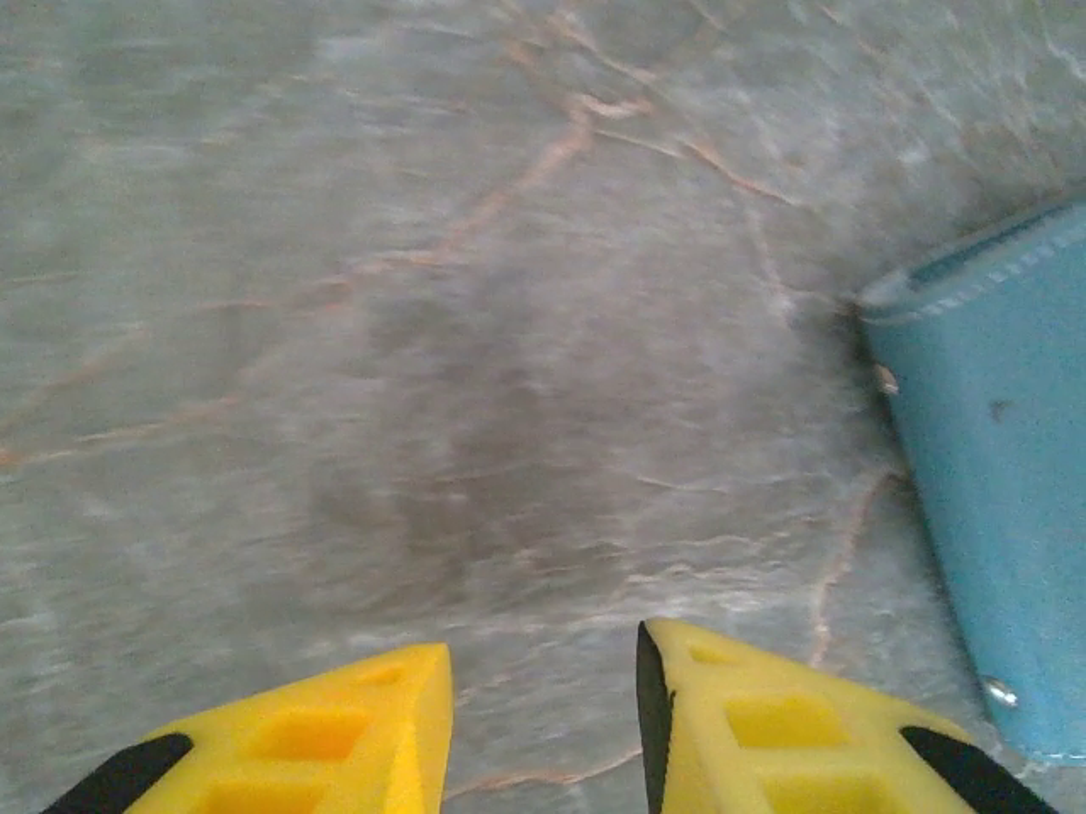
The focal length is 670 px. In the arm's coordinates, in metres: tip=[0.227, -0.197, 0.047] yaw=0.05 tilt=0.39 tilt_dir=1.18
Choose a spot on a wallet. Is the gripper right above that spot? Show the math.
Wallet: at (974, 331)
Spot straight below the gripper: (511, 568)
Offset right in the picture ~ 0.075 m
Offset up in the picture ~ 0.044 m
Picture right, in the arm's axes = (cos(yaw), sin(yaw)) = (cos(0.05), sin(0.05)) = (0.999, 0.050)
Picture up, in the arm's axes = (-sin(yaw), cos(yaw)) = (-0.050, 0.999)
Move = offset right * picture right + offset up * picture up = 0.075 * (0.999, 0.050) + 0.044 * (-0.050, 0.999) = (0.073, 0.048) m
New position = tip + move = (0.227, -0.197) + (0.073, 0.048) = (0.300, -0.149) m
Length of the move = sqrt(0.073**2 + 0.048**2) = 0.087 m
Lined up (within 0.02 m)? 0.087 >= 0.02, so no
